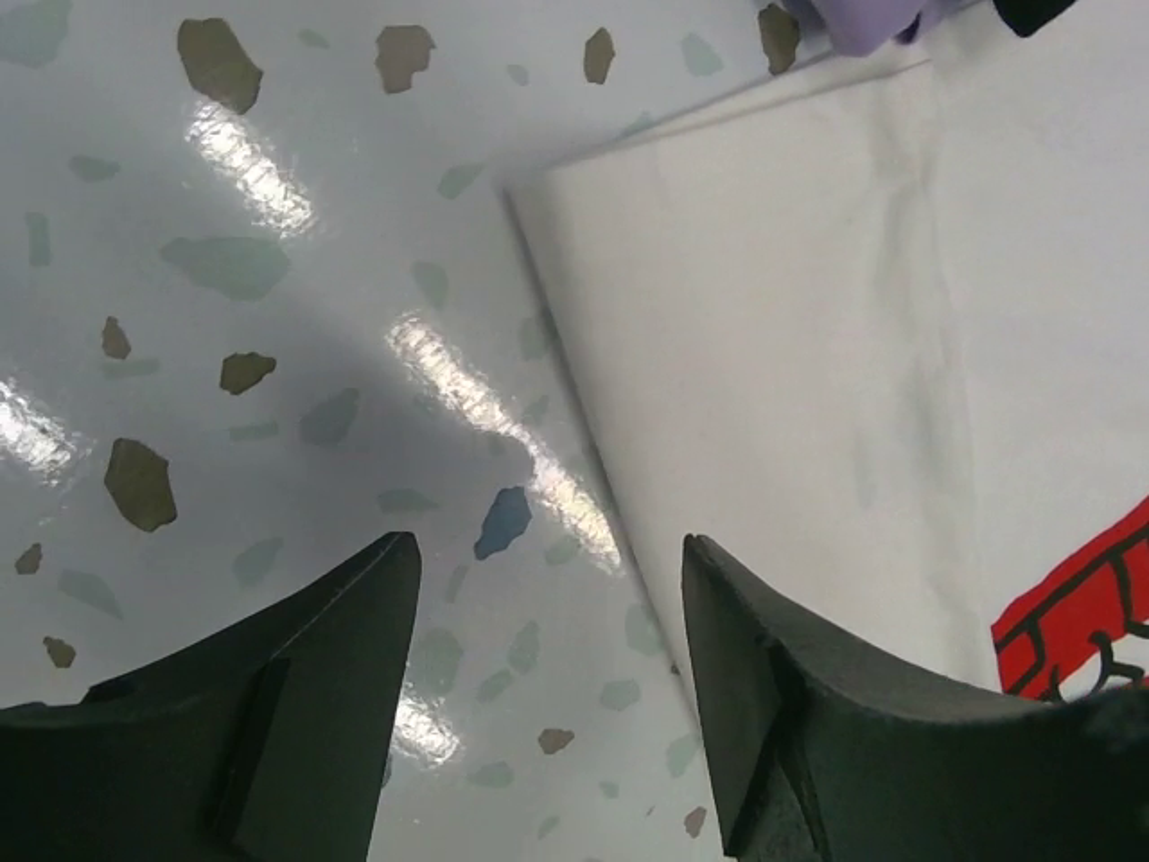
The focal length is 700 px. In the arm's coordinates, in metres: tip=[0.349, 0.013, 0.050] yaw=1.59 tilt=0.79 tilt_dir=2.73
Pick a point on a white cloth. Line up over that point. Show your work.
White cloth: at (851, 250)
Spot straight below the gripper: (491, 508)
Offset right in the image ≈ 0.118 m
Offset up in the image ≈ 0.074 m
Image right, in the arm's axes = (cos(yaw), sin(yaw)) = (cos(1.59), sin(1.59)) = (-0.019, 1.000)
Image up, in the arm's axes = (-sin(yaw), cos(yaw)) = (-1.000, -0.019)
Move = offset right · image right + offset up · image up = 0.118 · (-0.019, 1.000) + 0.074 · (-1.000, -0.019) = (-0.076, 0.117) m
Goal = tip + move = (0.349, 0.013) + (-0.076, 0.117) = (0.273, 0.130) m
Distance to move = √((-0.076)² + 0.117²) = 0.140 m
Already lined up (within 0.02 m)? 0.140 ≥ 0.02, so no
